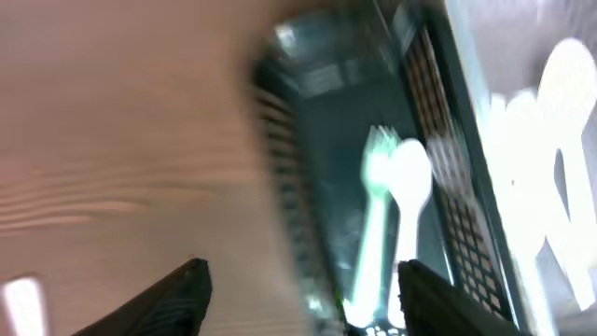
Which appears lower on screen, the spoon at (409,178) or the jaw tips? The jaw tips are lower in the image.
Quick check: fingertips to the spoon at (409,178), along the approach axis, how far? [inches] 6.1 inches ahead.
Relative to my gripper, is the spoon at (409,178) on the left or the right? Pretty sure it's right.
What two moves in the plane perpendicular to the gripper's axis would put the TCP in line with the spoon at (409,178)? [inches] Go 3.6 inches to the right and 1.9 inches down.
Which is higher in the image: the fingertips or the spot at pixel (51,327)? The fingertips are higher in the image.
